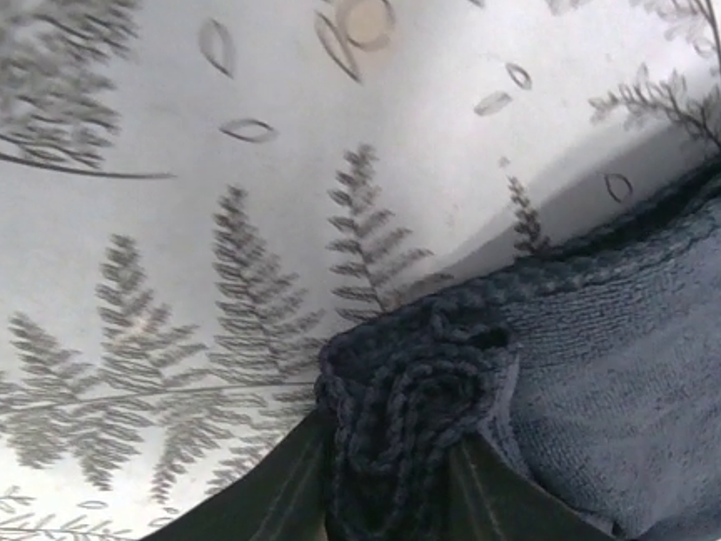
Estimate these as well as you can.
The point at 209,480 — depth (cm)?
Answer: Somewhere near 15.0 cm.
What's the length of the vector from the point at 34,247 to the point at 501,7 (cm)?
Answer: Straight line: 7.3 cm.
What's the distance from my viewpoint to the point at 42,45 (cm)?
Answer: Close to 8.7 cm.
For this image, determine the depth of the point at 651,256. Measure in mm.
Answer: It's roughly 127 mm from the lens.
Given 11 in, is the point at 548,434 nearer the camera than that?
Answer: Yes.
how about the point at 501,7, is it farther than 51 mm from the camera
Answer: Yes.
